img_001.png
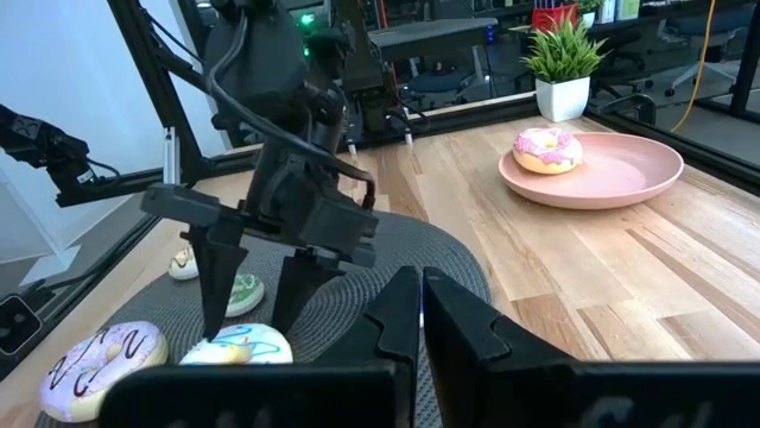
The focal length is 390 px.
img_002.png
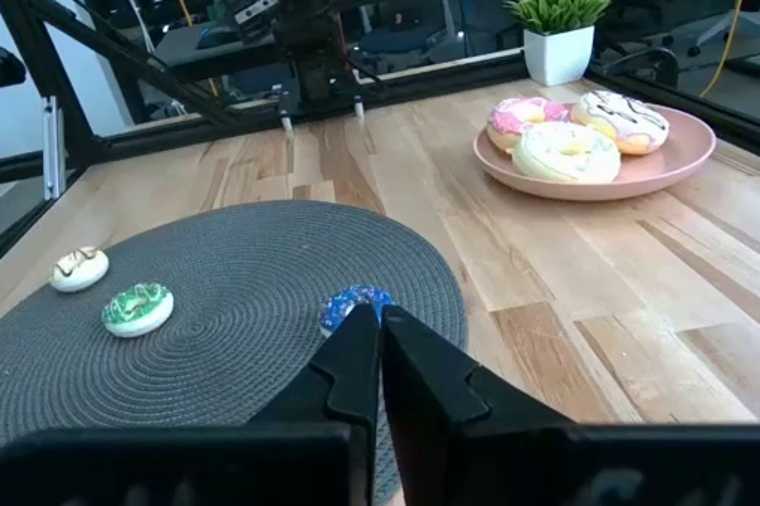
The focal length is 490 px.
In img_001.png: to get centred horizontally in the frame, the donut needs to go left.
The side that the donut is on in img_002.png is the right.
